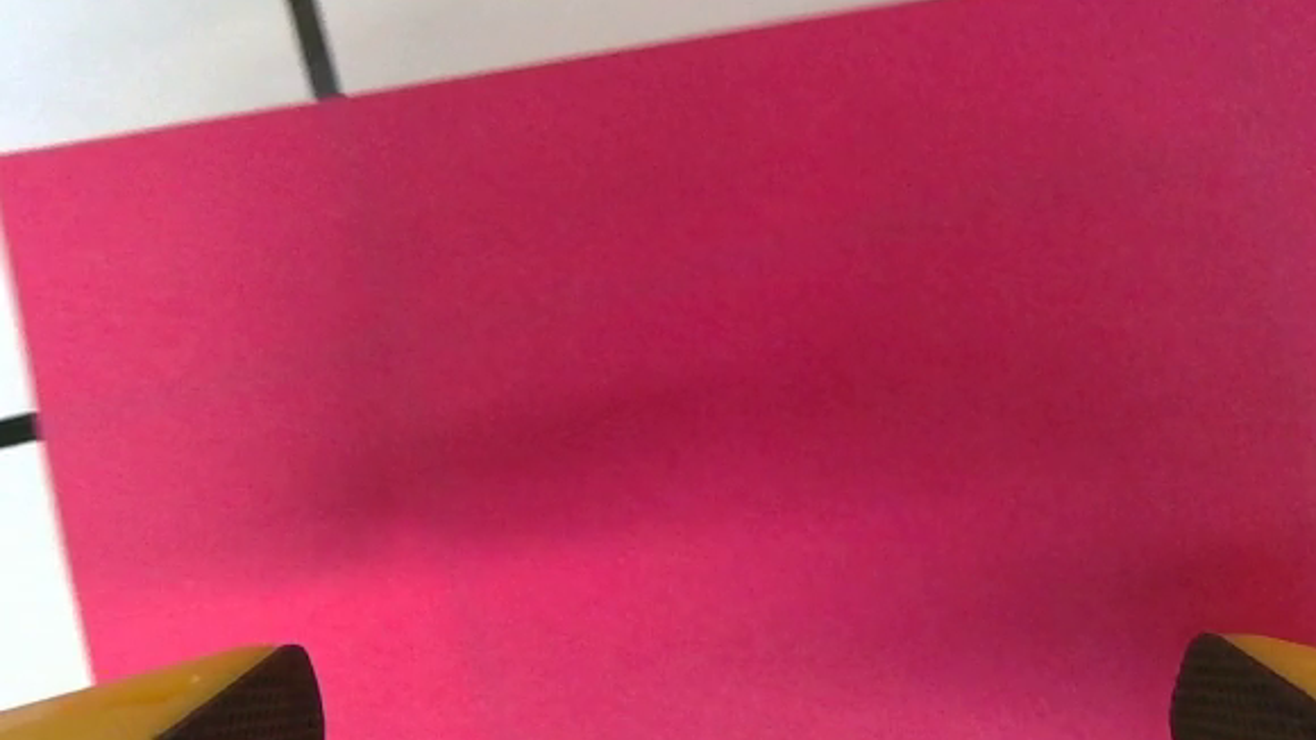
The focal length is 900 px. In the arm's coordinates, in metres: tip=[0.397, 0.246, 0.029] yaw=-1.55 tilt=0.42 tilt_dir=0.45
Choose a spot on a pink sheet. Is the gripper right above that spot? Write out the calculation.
Pink sheet: pixel (749, 443)
Spot straight below the gripper: (768, 629)
Error right in the image ≈ -0.002 m
Error up in the image ≈ 0.023 m
Image right, in the arm's axes = (cos(yaw), sin(yaw)) = (cos(-1.55), sin(-1.55)) = (0.021, -1.000)
Image up, in the arm's axes = (-sin(yaw), cos(yaw)) = (1.000, 0.021)
Move = error right * image right + error up * image up = -0.002 * (0.021, -1.000) + 0.023 * (1.000, 0.021) = (0.023, 0.002) m
New position = tip + move = (0.397, 0.246) + (0.023, 0.002) = (0.420, 0.248) m
Distance to move = sqrt(0.023^2 + 0.002^2) = 0.023 m
Lined up (within 0.02 m)? 0.023 >= 0.02, so no
